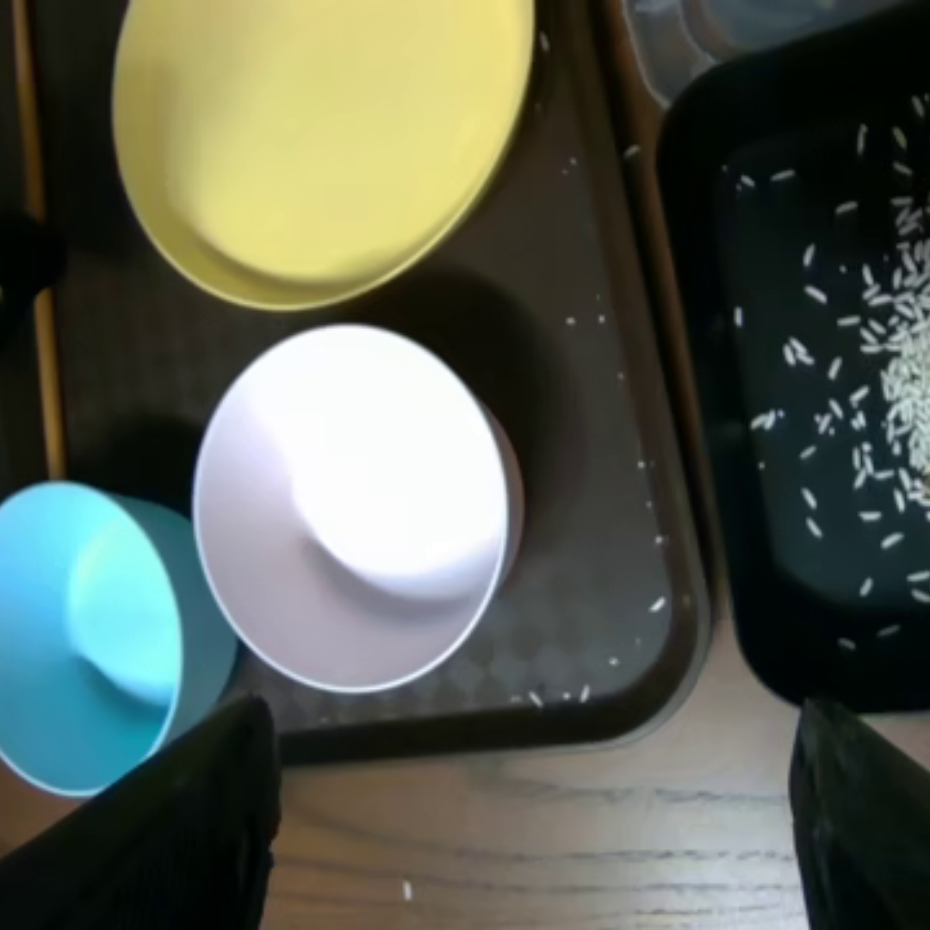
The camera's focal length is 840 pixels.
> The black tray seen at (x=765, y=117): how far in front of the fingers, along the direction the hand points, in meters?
0.208 m
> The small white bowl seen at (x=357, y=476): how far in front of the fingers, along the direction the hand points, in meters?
0.214 m
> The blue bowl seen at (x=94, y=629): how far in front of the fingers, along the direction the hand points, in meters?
0.230 m
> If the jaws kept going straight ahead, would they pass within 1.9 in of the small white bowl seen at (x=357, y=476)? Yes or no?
no
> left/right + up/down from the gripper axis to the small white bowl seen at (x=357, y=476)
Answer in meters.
left by 0.064 m, down by 0.065 m
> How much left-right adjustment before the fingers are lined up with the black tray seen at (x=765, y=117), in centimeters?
right by 7.3 cm
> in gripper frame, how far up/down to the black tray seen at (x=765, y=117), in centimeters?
up by 6.1 cm
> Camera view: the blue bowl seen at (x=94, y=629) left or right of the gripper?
left
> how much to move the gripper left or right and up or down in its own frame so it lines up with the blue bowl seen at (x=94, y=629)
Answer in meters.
left by 0.191 m, down by 0.148 m
